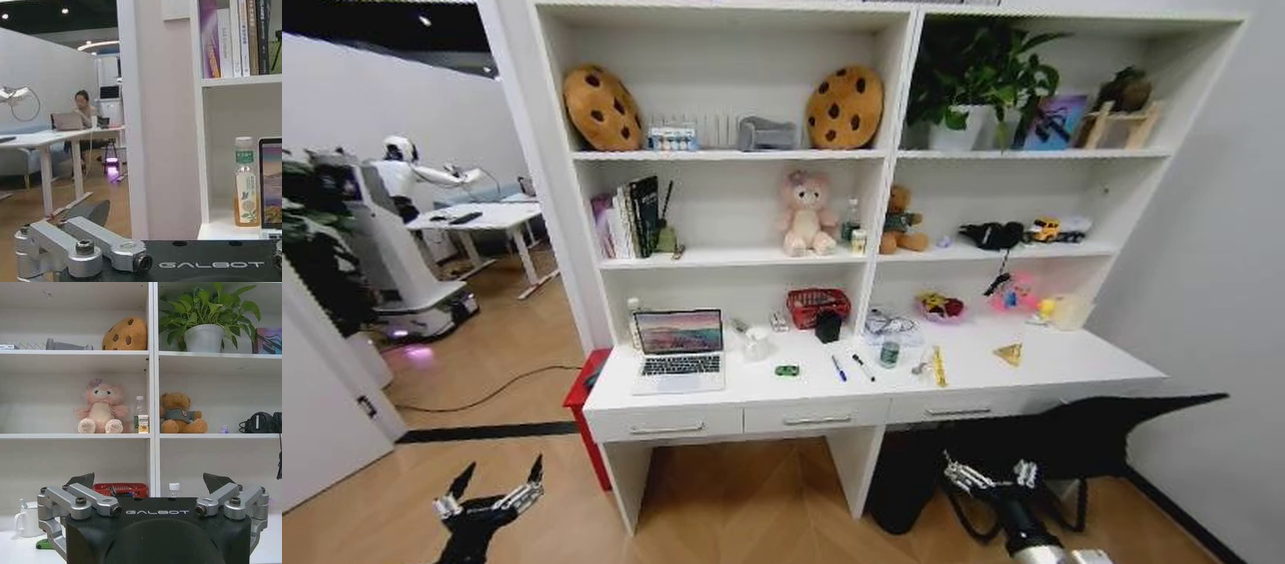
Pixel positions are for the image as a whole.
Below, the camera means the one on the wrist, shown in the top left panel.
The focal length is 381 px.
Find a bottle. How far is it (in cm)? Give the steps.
Position in the image: (245, 183)
Opposite edges: (247, 136), (247, 226)
Apparent span = 226 - 136 = 90 px
Physical span ≈ 20.3 cm
Distance = focal length · physical span / apparent span = 381 · 20.3 / 90 = 85.9 cm
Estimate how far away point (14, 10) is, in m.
6.645
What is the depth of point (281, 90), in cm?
109.0
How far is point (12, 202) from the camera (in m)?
3.909
